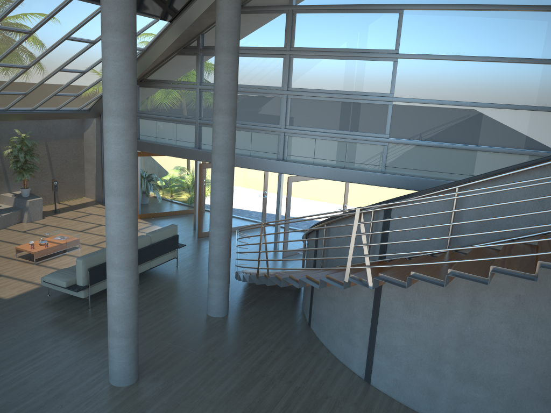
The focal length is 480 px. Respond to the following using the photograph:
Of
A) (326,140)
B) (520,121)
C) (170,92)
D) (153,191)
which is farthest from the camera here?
(153,191)

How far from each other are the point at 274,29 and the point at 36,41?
198 inches

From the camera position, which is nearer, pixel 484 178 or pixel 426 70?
pixel 484 178

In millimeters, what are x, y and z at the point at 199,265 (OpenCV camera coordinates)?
(-1679, 1321, 10599)

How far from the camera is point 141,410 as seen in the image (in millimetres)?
5796

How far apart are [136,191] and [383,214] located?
123 inches

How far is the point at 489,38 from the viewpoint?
946cm

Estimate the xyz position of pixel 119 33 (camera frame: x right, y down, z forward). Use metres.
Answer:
(-1.70, -1.90, 5.21)

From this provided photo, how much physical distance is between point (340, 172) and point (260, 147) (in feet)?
7.30

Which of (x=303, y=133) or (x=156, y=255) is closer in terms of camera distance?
(x=156, y=255)

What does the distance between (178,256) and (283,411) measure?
5.82m

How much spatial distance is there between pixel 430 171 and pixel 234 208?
535 centimetres

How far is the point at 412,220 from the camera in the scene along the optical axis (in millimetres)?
5801

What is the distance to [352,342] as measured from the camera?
22.5 feet

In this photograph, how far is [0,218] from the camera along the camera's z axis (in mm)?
12124

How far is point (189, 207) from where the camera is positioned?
14.8 m

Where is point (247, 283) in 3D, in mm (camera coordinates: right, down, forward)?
(-580, 1585, 9794)

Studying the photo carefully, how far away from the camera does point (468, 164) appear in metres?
10.1

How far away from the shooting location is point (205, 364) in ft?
22.4

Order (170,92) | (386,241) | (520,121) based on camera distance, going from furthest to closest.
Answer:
(170,92)
(520,121)
(386,241)

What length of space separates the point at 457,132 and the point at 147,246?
6.79m

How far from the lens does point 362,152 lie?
10747 millimetres

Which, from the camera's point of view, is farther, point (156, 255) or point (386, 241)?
point (156, 255)
